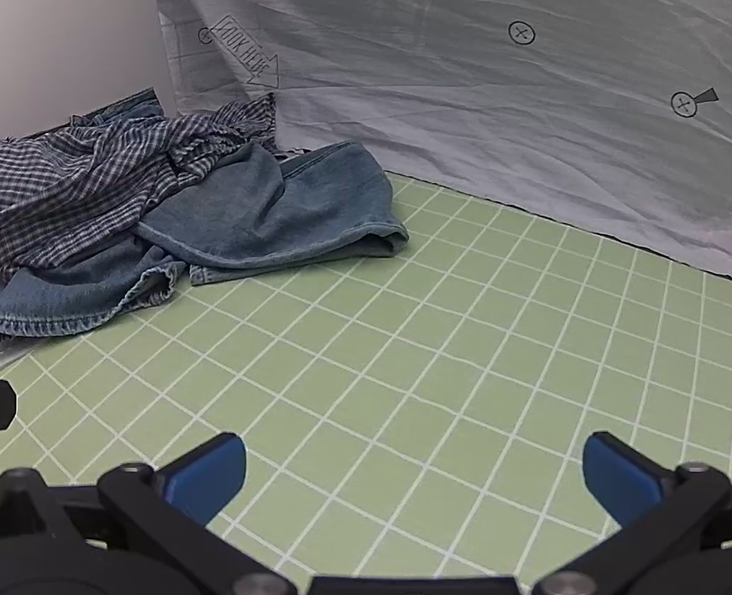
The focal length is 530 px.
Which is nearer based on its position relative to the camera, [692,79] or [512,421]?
[512,421]

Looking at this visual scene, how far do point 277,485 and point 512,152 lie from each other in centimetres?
45.3

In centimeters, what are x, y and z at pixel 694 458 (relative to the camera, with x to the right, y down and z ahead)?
(22.0, 11.0, 29.4)

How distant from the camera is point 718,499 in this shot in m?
0.066

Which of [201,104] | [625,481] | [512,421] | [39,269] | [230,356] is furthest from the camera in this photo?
[201,104]

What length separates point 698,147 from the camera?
0.447 m

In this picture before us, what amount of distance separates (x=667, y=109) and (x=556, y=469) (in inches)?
15.16

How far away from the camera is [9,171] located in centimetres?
46.9

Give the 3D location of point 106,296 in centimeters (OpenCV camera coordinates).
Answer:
(-23.3, -0.2, 43.2)

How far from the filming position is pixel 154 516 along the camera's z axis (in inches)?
2.78

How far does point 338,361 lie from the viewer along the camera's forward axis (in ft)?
1.278

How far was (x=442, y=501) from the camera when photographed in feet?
0.958

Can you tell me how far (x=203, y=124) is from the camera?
563 mm

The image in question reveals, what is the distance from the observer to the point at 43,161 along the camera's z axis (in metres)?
0.482

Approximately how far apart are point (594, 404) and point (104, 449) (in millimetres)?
347

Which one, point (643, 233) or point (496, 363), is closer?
point (496, 363)

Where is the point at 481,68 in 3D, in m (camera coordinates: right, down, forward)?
(0.128, -0.266, 0.559)

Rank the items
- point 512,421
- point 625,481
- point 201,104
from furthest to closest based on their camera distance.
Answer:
point 201,104, point 512,421, point 625,481

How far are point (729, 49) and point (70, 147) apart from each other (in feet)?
2.343

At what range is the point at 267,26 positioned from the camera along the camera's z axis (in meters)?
0.673

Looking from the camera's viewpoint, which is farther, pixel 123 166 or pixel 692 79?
pixel 123 166

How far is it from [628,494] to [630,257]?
0.451 meters

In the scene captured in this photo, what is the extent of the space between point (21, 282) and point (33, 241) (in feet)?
0.213
